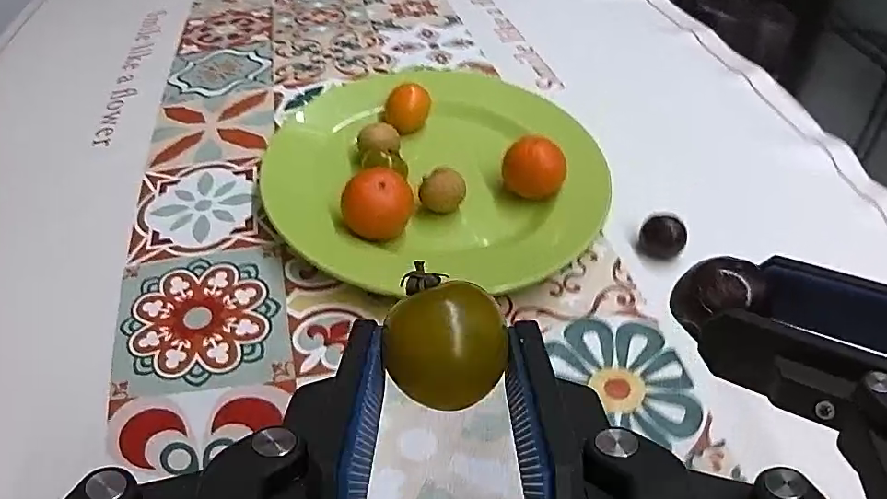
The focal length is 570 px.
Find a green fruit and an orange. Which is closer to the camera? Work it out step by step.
Green fruit: pixel (442, 333), depth ≈ 11.1 cm
Orange: pixel (534, 168), depth ≈ 33.5 cm
Compare the depths: 11.1 < 33.5
Answer: green fruit
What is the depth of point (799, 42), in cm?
134.3
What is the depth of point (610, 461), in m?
0.074
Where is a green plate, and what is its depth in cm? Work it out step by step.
Location: (504, 242)
Opposite edges: (260, 183), (610, 180)
Size in the image = sqrt((610 - 260)^2 + (183 - 180)^2) = 350 px
Actual size ≈ 21.7 cm
Distance from the camera = focal length * actual size / size in the image = 570 * 21.7 / 350 = 35.3 cm
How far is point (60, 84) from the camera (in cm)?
46.2
